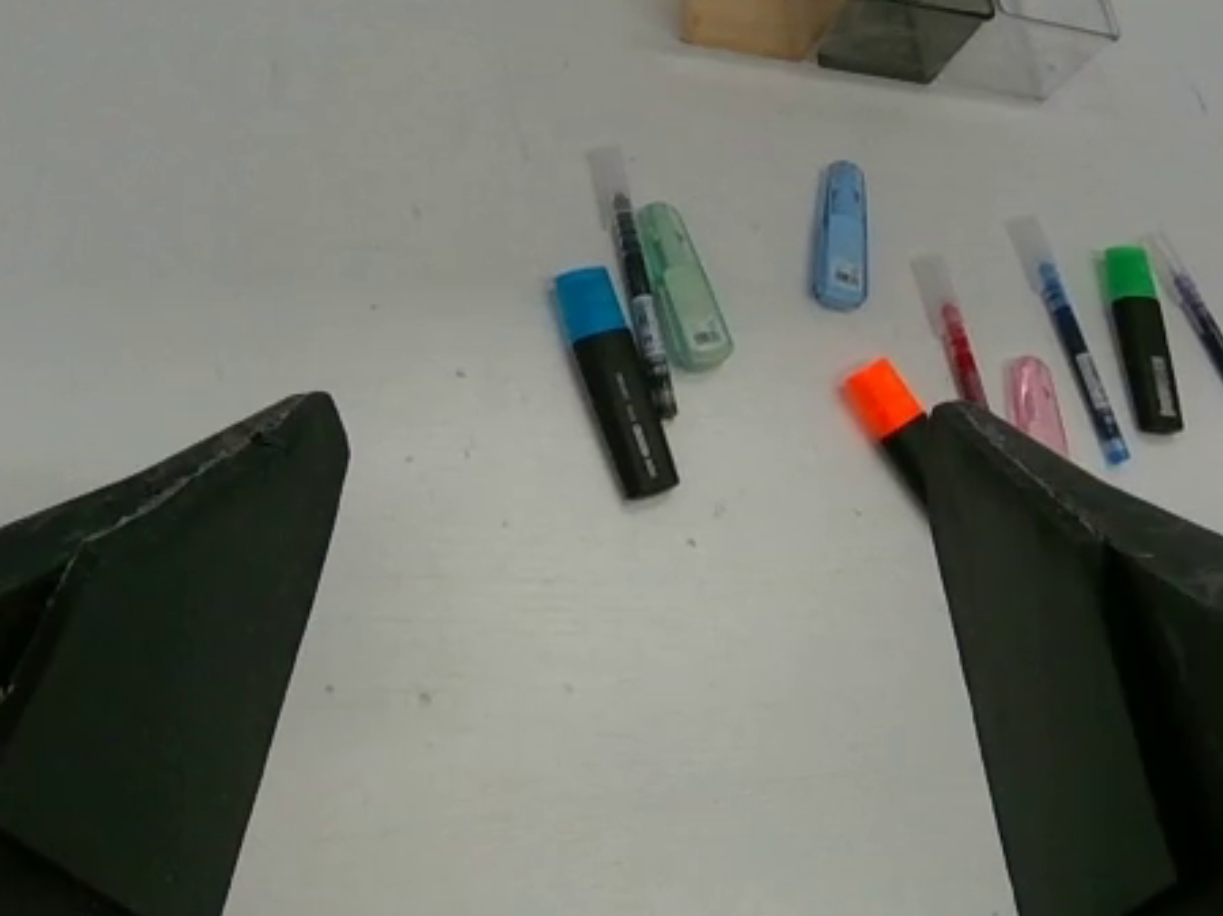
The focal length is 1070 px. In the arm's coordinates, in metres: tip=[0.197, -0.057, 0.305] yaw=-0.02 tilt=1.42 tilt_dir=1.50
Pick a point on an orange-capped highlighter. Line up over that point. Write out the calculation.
Orange-capped highlighter: at (879, 392)
Going straight down, the gripper lands at: (409, 725)
Gap right in the image ≈ 0.194 m
Gap up in the image ≈ 0.153 m
Image right, in the arm's axes = (cos(yaw), sin(yaw)) = (cos(-0.02), sin(-0.02)) = (1.000, -0.020)
Image up, in the arm's axes = (-sin(yaw), cos(yaw)) = (0.020, 1.000)
Move = gap right · image right + gap up · image up = 0.194 · (1.000, -0.020) + 0.153 · (0.020, 1.000) = (0.197, 0.149) m
Goal = tip + move = (0.197, -0.057) + (0.197, 0.149) = (0.394, 0.092) m
Length of the move = √(0.197² + 0.149²) = 0.247 m
Lined up before the move (within 0.02 m)? 0.247 ≥ 0.02, so no
